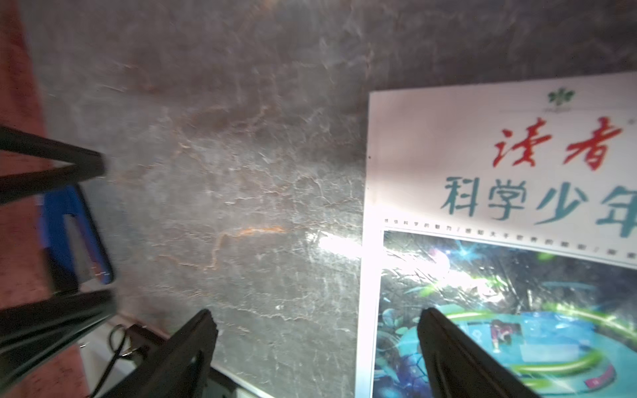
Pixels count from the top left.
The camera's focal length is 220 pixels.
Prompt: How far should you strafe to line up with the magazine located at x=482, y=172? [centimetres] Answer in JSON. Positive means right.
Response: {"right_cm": 9.8}

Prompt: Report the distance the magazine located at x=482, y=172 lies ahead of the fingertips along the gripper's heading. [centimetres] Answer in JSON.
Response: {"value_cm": 6.2}

